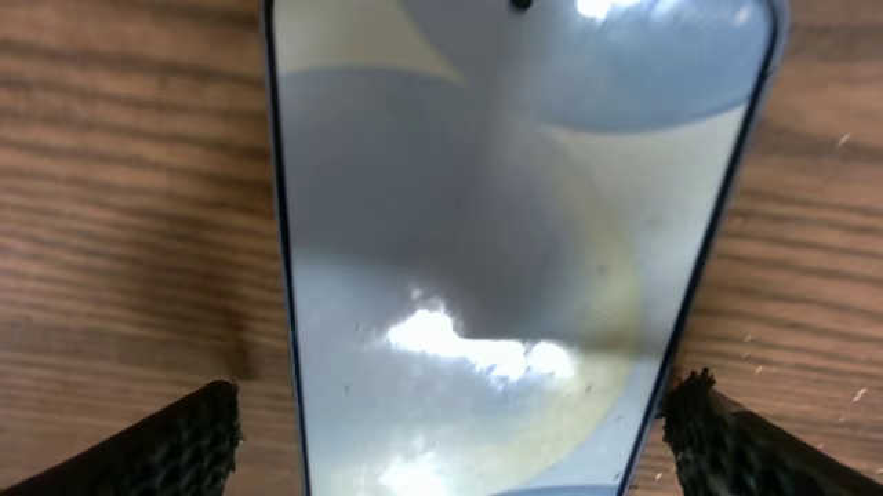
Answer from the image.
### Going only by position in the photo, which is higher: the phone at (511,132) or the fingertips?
The phone at (511,132).

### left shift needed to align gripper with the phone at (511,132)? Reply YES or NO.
NO.

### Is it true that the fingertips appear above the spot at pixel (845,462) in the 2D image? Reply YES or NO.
YES.

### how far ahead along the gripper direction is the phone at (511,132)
0.008 meters.

